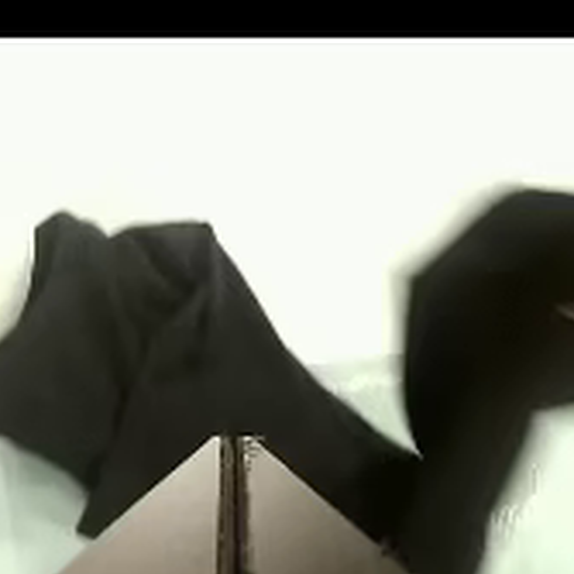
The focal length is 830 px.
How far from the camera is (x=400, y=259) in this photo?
2.060 feet

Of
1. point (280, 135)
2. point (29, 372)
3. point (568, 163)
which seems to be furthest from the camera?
point (568, 163)

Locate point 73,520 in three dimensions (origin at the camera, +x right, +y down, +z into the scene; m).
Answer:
(-0.111, 0.121, 0.418)

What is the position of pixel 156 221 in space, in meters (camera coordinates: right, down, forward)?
(-0.079, -0.040, 0.503)

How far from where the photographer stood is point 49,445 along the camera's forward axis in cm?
41.8

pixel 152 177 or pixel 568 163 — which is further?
pixel 568 163

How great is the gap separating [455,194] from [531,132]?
145 millimetres

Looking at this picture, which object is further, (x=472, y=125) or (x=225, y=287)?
(x=472, y=125)

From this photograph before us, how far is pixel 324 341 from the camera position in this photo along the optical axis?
55.9 cm

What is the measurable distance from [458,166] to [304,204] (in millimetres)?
182

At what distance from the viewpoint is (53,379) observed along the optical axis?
1.396 feet

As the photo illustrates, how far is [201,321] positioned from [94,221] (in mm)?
85

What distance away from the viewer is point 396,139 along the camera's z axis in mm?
667

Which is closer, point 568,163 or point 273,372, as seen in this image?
point 273,372

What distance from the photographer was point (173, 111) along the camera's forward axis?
0.539 metres

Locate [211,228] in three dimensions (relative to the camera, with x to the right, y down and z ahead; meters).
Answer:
(-0.047, -0.036, 0.517)

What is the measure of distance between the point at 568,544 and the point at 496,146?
342mm

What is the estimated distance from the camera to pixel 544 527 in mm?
635

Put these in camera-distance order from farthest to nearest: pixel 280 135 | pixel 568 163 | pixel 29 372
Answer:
pixel 568 163 → pixel 280 135 → pixel 29 372

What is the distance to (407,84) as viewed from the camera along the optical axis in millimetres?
695

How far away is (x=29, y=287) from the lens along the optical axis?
0.443 meters

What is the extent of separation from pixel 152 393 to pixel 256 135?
0.211 metres

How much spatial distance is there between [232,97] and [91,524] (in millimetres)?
304
